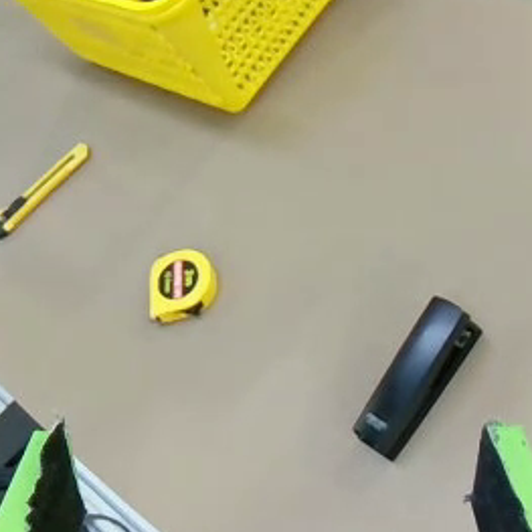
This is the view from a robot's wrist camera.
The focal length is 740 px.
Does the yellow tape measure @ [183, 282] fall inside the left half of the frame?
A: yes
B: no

A

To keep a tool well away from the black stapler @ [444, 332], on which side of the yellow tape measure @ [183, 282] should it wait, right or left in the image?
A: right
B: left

B

